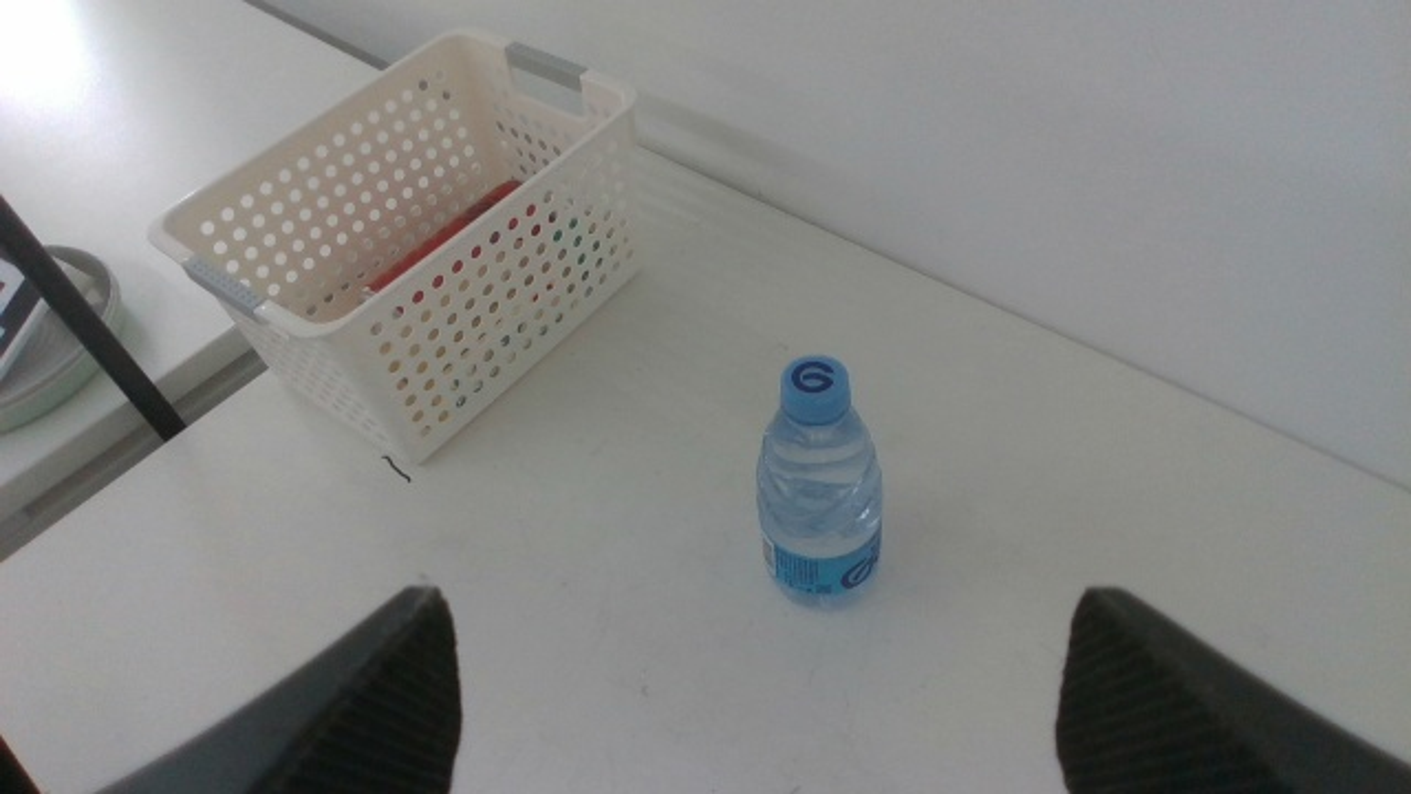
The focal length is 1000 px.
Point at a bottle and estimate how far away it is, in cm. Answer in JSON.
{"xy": [823, 486], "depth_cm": 47.5}
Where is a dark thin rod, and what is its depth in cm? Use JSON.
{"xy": [91, 320], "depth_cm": 59.2}
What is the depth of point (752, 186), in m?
0.796
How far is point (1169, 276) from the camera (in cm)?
59.5
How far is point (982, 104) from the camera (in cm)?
59.8
